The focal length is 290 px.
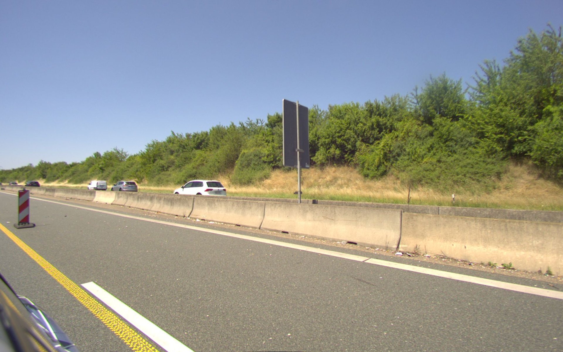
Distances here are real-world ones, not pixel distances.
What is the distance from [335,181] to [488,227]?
1148 inches

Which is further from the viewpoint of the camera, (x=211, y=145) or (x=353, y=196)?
(x=211, y=145)

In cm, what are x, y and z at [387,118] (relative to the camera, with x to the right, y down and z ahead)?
(1294, -641, 3440)

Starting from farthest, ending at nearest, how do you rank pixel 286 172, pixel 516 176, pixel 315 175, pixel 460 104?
pixel 286 172 → pixel 315 175 → pixel 460 104 → pixel 516 176

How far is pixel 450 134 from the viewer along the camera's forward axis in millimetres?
29488

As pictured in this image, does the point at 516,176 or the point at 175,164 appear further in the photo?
the point at 175,164

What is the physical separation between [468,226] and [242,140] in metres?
48.4

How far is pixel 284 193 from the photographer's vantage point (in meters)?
35.7

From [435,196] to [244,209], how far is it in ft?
72.5

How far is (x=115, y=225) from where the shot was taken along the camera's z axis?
9951 millimetres

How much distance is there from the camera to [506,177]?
24428 mm

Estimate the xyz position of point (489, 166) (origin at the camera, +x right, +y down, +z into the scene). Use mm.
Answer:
(17833, -716, 24590)

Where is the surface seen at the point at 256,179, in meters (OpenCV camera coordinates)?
(-2.90, 0.68, 40.91)

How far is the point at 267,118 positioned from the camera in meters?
56.3

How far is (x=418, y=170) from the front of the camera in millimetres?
28474

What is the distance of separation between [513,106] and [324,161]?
19.0 m

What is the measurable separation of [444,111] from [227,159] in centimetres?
3092

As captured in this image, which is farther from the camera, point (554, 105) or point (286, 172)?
point (286, 172)

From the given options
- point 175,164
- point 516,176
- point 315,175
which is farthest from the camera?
point 175,164

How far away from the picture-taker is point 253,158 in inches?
1763

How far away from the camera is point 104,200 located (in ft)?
64.2

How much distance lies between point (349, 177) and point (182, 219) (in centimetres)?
2572

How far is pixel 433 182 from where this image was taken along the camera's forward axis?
2676cm
